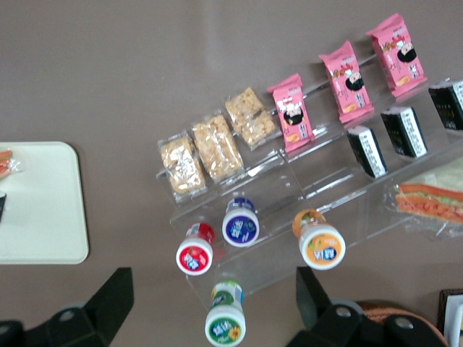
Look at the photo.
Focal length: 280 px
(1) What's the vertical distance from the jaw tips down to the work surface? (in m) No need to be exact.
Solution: 0.41 m
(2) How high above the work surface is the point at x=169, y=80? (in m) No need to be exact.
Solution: 0.00 m
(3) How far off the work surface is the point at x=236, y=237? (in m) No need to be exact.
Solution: 0.17 m
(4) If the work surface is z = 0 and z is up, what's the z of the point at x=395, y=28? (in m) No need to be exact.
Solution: 0.06 m
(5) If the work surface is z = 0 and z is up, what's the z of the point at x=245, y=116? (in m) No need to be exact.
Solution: 0.04 m
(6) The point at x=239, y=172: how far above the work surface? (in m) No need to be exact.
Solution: 0.05 m
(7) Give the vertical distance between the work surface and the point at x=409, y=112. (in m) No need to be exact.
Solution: 0.14 m
